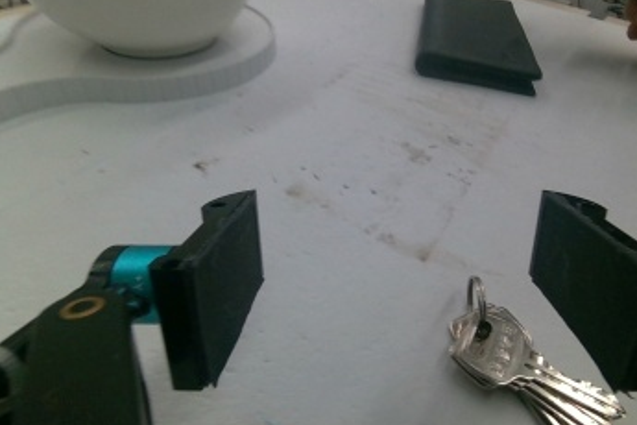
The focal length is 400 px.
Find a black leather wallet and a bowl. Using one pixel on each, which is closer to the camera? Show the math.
Black leather wallet: at (475, 50), depth ≈ 30.5 cm
Bowl: at (144, 23), depth ≈ 21.8 cm
Compare the depths: 21.8 < 30.5
Closer: bowl
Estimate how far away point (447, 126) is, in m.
0.26
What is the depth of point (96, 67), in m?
0.23
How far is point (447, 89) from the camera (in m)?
0.29
